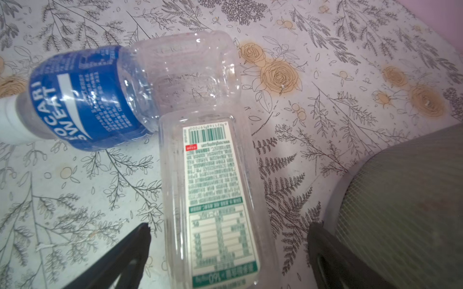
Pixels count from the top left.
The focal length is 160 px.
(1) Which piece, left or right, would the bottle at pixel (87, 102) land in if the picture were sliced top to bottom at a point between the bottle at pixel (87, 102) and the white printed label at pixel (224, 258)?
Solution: Left.
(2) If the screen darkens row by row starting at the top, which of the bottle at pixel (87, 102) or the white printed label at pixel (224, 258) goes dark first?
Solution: The bottle.
